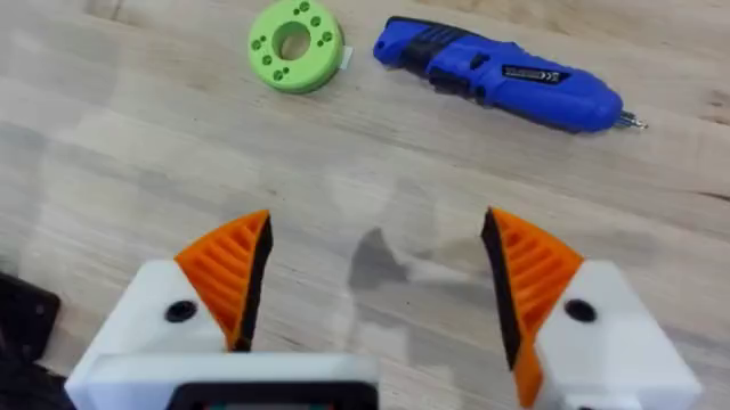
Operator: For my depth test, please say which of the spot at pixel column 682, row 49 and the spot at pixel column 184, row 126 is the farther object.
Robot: The spot at pixel column 184, row 126
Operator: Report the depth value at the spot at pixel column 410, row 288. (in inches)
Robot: 14.6 inches
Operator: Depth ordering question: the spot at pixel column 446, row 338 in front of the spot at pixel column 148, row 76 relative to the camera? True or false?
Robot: True
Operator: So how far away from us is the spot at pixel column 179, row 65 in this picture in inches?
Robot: 16.7 inches
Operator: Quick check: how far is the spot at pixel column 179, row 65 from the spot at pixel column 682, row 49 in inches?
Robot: 18.2 inches
